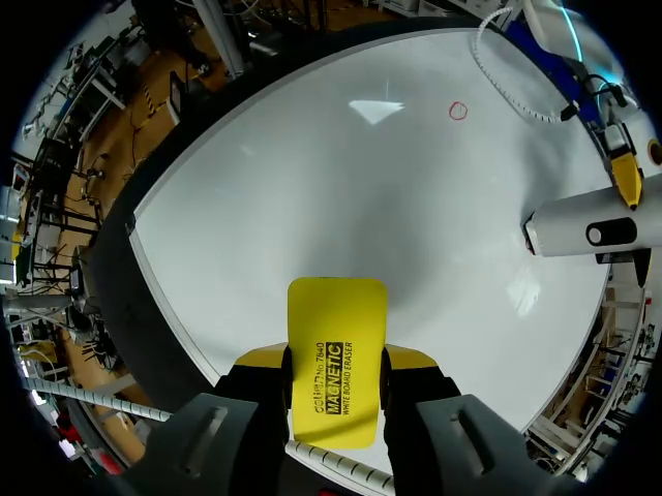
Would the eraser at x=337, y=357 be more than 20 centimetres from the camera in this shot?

no

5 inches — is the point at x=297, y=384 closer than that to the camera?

yes

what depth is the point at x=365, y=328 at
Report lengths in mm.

92 millimetres

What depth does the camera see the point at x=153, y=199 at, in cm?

17.4 centimetres

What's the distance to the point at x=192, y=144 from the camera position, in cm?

17.9 centimetres

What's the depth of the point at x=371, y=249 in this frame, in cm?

16.8 centimetres

